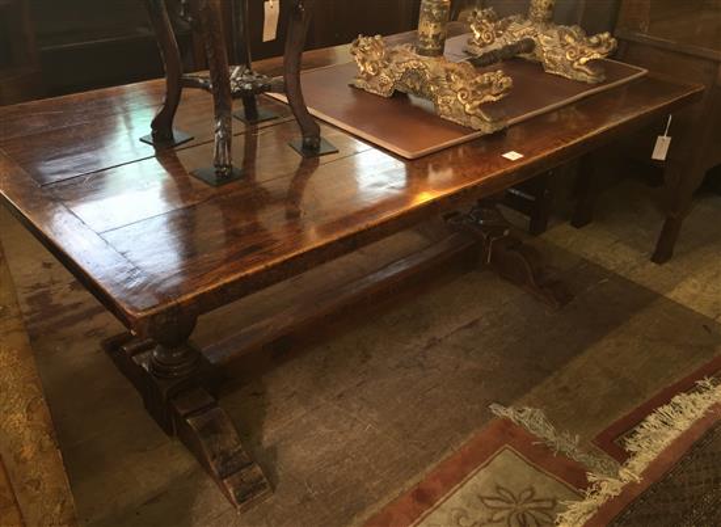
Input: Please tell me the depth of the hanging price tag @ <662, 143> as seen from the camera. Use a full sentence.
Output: The hanging price tag @ <662, 143> sits 2.91m from the camera.
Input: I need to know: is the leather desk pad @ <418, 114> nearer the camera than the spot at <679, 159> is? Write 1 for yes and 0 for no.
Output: 1
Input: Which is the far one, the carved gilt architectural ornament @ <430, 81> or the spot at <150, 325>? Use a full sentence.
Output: Between the carved gilt architectural ornament @ <430, 81> and the spot at <150, 325>, the object deeper in the scene is the carved gilt architectural ornament @ <430, 81>.
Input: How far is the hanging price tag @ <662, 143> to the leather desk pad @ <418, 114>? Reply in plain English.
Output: Straight-line distance, the hanging price tag @ <662, 143> to the leather desk pad @ <418, 114>: 0.88m.
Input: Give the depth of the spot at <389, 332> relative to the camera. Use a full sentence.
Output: The camera's distance to the spot at <389, 332> comes out to 2.72m.
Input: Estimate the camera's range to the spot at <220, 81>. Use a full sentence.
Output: The picture puts the spot at <220, 81> at a depth of 2.05m.
